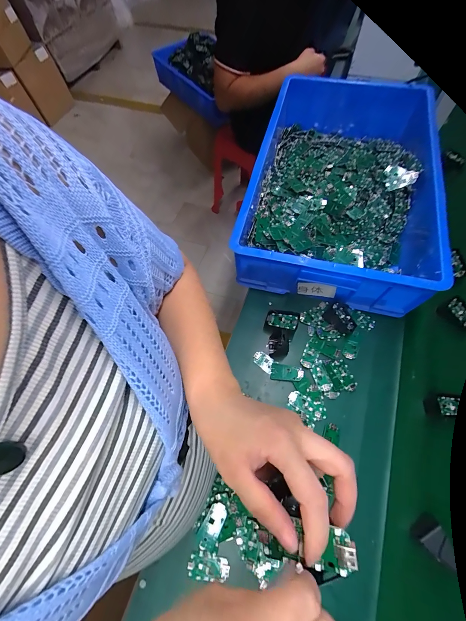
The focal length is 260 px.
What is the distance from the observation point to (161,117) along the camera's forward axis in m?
1.94

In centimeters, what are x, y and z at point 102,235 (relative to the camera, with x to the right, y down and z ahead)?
(-9.1, -5.3, 18.5)

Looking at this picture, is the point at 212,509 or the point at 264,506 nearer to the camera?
the point at 264,506

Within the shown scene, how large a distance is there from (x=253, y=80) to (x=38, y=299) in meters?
1.13

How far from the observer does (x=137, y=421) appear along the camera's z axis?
0.639 ft

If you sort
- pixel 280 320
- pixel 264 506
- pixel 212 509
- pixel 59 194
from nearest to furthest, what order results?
pixel 59 194 → pixel 264 506 → pixel 212 509 → pixel 280 320

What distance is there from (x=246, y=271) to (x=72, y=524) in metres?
0.50

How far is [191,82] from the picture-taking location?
152.5 cm

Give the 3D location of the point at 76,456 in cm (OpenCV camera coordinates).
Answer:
(-9.5, 8.8, 15.8)

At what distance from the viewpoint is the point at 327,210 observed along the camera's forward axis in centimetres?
66.4

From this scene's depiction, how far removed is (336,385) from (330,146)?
0.68 metres

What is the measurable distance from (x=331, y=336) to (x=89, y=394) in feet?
1.65

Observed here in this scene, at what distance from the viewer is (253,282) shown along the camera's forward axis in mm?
620

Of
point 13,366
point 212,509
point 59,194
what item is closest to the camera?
point 13,366

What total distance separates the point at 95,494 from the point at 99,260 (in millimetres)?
152

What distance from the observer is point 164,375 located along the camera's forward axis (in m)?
0.22

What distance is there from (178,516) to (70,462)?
213 mm

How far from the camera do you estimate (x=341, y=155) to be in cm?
73.7

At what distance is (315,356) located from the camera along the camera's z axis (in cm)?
55.1

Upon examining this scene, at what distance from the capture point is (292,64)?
43.03 inches

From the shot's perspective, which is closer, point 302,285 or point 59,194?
point 59,194

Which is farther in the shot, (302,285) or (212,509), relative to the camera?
(302,285)

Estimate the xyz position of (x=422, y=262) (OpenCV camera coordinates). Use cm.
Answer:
(42.1, -10.6, 58.3)
